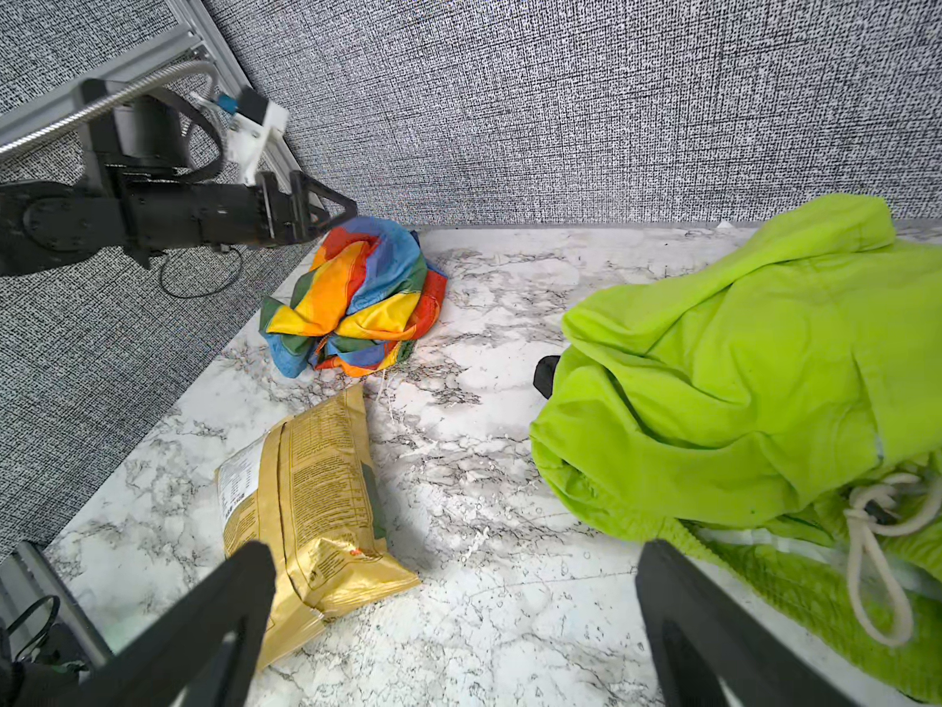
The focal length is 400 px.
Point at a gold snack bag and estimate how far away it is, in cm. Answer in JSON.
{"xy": [298, 482], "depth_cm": 39.2}
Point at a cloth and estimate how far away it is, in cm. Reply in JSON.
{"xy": [365, 303], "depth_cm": 54.2}
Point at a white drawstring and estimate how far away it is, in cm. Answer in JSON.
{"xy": [863, 526], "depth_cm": 21.4}
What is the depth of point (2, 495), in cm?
57.8
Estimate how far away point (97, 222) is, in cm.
31.5
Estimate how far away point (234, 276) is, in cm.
82.1
